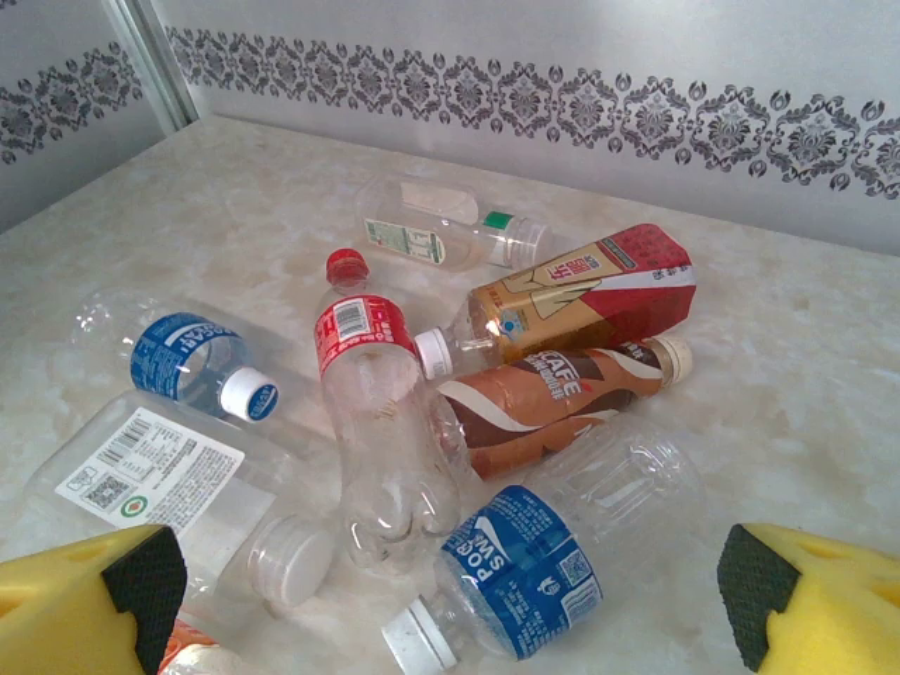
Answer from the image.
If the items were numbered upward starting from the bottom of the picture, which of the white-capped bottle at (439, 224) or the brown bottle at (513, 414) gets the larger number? the white-capped bottle
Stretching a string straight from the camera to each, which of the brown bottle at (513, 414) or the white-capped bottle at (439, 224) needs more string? the white-capped bottle
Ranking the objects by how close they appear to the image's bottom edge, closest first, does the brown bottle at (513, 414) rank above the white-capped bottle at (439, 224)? yes
